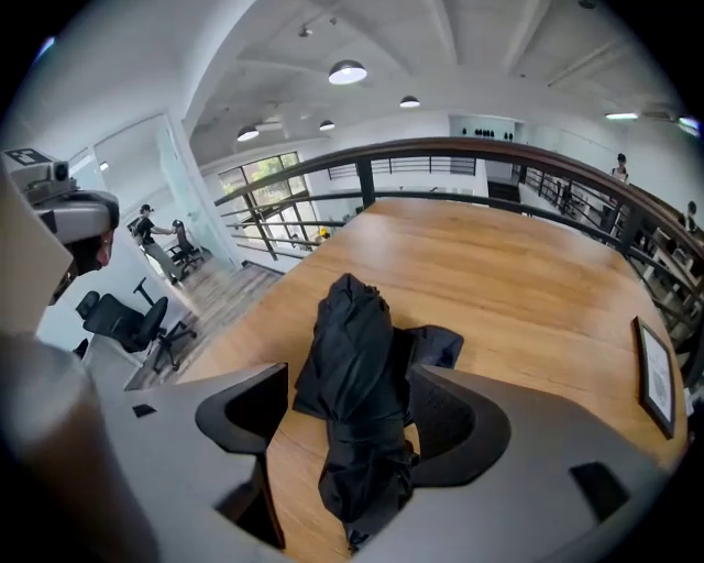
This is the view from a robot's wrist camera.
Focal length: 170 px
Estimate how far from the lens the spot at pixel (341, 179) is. 674.3 cm
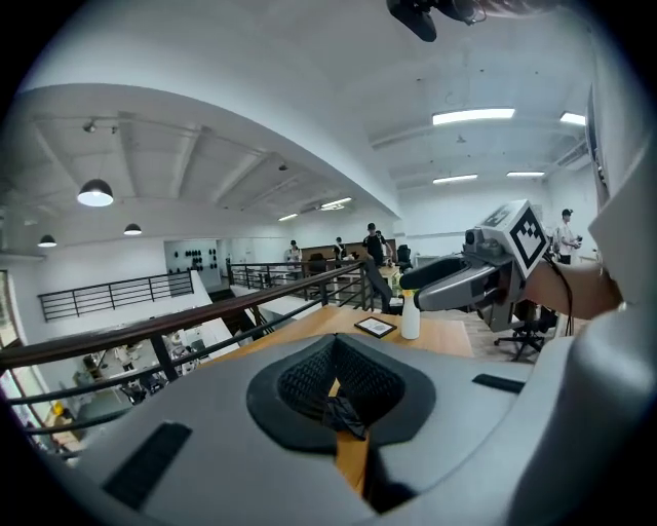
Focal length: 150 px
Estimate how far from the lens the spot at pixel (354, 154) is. 226.7 cm
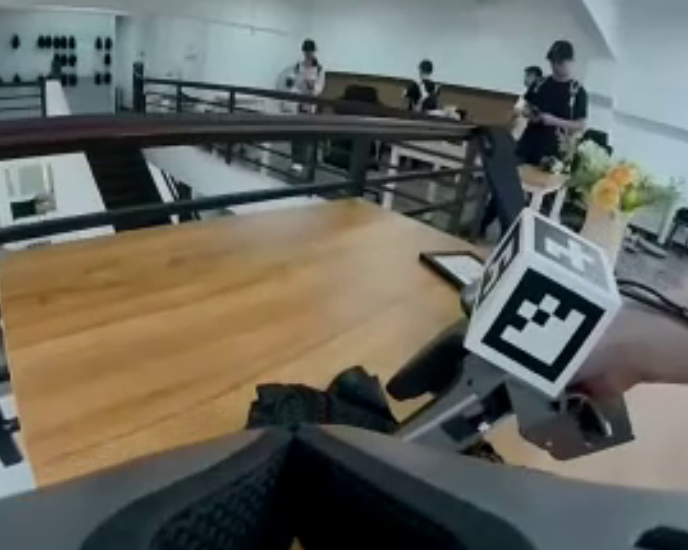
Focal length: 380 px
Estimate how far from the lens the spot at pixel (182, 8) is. 541.9 cm
